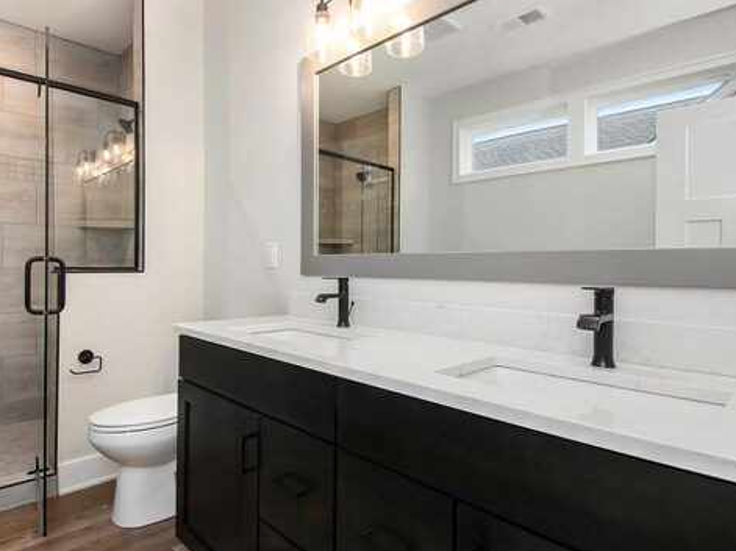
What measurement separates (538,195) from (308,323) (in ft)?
3.22

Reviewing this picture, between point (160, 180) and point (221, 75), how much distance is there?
672 millimetres

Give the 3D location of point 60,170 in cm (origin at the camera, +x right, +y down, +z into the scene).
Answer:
(-160, -54, 223)

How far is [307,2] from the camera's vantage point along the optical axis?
1963 millimetres

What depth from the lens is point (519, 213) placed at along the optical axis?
137 cm

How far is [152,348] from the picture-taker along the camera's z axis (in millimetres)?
2447

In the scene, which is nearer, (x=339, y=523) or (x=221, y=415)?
(x=339, y=523)

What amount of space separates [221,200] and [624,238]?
1.96 metres

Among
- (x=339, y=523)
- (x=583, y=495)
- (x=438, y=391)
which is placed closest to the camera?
(x=583, y=495)

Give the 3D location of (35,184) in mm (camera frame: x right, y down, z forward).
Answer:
(-2165, -589, 2780)

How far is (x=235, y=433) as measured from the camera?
1360 mm

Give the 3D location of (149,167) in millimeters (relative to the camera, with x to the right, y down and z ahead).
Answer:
(-1191, -586, 2381)

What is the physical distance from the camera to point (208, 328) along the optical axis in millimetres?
1585

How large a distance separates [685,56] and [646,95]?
0.10m

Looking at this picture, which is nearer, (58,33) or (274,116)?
(274,116)

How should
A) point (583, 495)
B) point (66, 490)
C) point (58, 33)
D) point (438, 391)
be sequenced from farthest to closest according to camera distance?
point (58, 33), point (66, 490), point (438, 391), point (583, 495)

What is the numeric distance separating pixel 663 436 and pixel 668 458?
3cm

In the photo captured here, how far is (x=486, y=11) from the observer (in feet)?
4.60

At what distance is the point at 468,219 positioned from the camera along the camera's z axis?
147 cm

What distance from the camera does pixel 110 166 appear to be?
7.73ft

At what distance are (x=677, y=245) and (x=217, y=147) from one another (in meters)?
2.16

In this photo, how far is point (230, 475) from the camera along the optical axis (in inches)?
54.5

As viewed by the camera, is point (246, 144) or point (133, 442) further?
point (246, 144)
